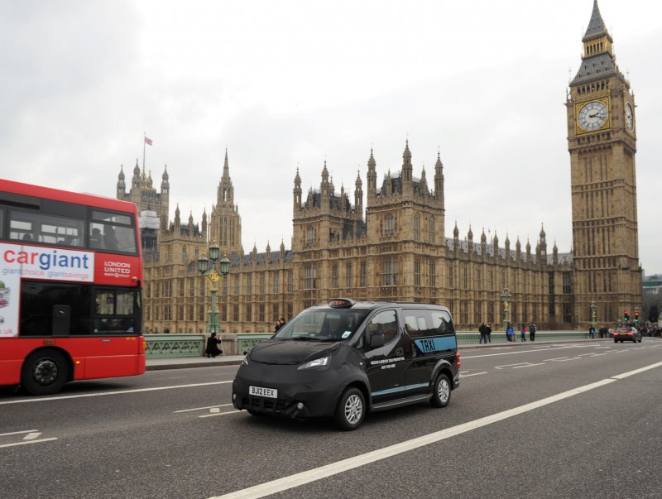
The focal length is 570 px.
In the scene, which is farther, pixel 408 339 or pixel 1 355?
pixel 1 355

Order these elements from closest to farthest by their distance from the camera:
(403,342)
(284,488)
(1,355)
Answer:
1. (284,488)
2. (403,342)
3. (1,355)

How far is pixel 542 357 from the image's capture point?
2298 centimetres

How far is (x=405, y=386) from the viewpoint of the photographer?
899 cm

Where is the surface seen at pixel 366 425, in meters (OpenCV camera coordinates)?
(0.51, 2.51, 8.20)

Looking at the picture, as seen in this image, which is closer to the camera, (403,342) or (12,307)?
(403,342)

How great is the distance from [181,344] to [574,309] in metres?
61.9

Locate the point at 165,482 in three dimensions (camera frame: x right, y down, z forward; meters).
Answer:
(-1.55, 2.19, 5.39)

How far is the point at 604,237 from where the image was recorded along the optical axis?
72.1 meters

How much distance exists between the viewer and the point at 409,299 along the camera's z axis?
5041 centimetres

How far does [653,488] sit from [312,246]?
180ft

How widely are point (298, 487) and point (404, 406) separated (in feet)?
16.0

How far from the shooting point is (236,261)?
248ft

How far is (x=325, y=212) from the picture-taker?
59344 millimetres

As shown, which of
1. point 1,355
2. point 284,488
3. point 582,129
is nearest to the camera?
point 284,488

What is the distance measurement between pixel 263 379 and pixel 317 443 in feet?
3.83

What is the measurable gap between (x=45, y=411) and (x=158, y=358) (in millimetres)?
11781

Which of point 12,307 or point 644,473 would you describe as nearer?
point 644,473

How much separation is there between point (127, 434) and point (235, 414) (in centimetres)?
186

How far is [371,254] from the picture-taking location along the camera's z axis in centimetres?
5381

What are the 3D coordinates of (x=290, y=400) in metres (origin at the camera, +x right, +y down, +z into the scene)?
(-0.53, 1.94, 7.42)

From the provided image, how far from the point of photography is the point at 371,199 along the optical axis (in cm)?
5453

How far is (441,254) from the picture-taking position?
54156mm
